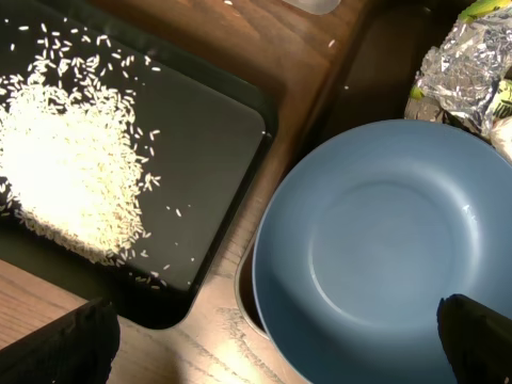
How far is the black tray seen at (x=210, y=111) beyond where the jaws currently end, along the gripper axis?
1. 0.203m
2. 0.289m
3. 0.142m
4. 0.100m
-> 1
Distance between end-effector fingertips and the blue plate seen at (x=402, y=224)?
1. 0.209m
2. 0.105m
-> 1
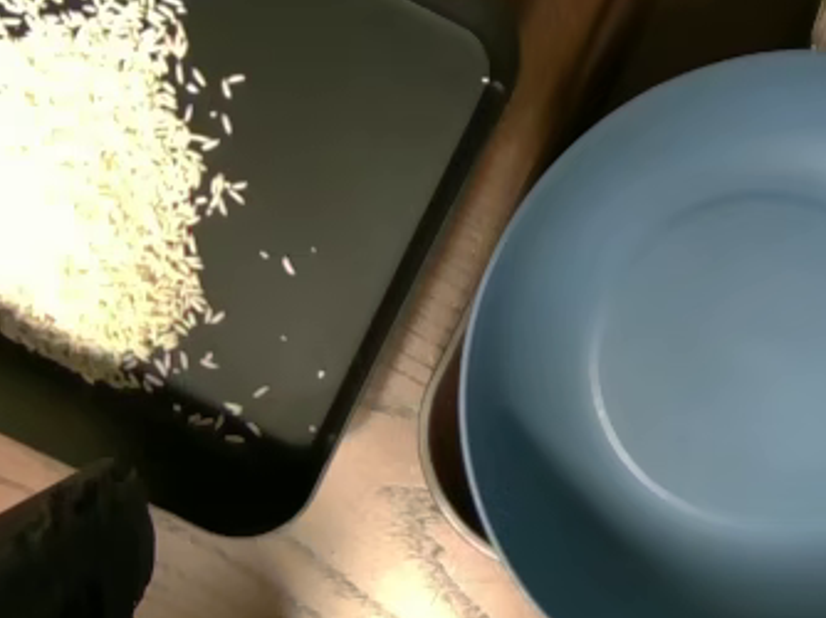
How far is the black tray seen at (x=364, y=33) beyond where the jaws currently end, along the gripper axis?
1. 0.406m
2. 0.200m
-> 2
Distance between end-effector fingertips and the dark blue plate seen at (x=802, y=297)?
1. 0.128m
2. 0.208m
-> 2
